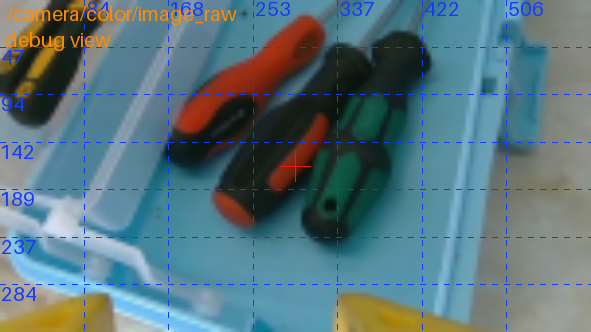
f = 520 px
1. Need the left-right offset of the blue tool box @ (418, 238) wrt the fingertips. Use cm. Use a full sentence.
Measured sideways from the fingers, the position of the blue tool box @ (418, 238) is 7.7 centimetres right.
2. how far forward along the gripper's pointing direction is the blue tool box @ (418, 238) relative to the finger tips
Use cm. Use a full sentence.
The along-axis distance from the fingertips to the blue tool box @ (418, 238) works out to 9.4 centimetres.
